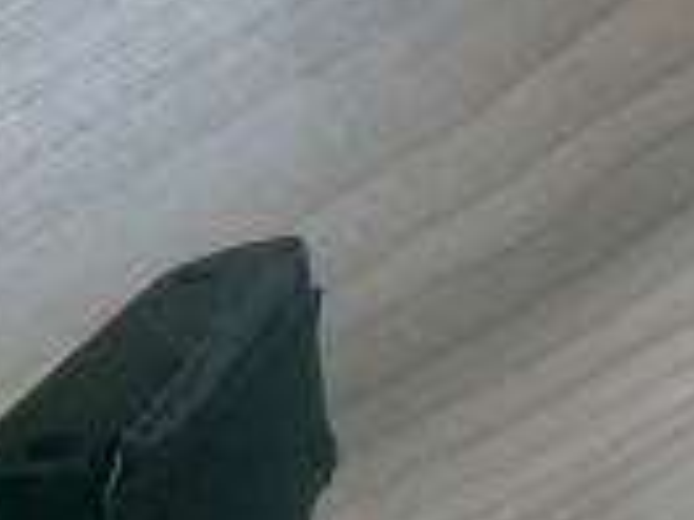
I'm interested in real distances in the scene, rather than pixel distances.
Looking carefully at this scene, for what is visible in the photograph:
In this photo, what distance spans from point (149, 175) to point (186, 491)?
4.59 inches

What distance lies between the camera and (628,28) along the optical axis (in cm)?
18.3

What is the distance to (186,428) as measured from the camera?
83mm

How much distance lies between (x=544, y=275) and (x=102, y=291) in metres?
0.07

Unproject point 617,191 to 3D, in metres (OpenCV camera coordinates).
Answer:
(0.043, -0.011, 0.182)

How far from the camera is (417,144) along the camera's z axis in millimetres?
188

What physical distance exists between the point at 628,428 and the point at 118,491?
0.12 metres

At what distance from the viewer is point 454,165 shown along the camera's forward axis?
0.612 ft

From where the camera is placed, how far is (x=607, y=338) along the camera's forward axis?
180mm

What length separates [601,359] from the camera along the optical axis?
18.0 cm

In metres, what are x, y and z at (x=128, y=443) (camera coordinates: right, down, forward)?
(-0.013, 0.012, 0.078)

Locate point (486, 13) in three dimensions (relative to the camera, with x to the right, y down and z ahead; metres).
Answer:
(0.023, -0.040, 0.187)

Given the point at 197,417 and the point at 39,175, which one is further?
the point at 39,175

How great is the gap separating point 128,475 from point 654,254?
12.2cm

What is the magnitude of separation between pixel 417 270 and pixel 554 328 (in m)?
0.02

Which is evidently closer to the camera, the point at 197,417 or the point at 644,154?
the point at 197,417

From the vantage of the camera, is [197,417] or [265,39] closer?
[197,417]

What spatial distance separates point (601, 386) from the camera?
0.591 feet

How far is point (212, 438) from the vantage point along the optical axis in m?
0.09

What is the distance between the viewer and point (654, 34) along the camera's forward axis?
0.18m

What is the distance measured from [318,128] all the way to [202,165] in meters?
0.02
